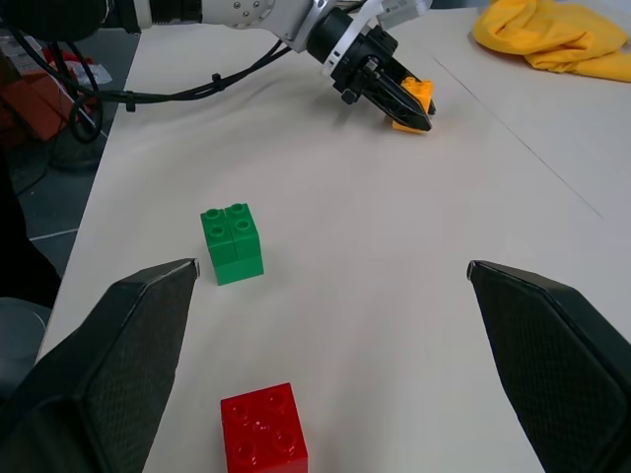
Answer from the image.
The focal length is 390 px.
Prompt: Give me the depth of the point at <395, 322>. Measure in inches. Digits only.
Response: 9.0

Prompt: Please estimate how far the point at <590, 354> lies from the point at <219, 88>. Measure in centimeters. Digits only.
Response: 42.5

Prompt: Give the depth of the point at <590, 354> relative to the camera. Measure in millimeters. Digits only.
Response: 60

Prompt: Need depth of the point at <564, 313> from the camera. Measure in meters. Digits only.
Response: 0.067

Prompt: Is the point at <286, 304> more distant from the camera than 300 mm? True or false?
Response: false

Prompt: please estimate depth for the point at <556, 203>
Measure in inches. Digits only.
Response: 12.3

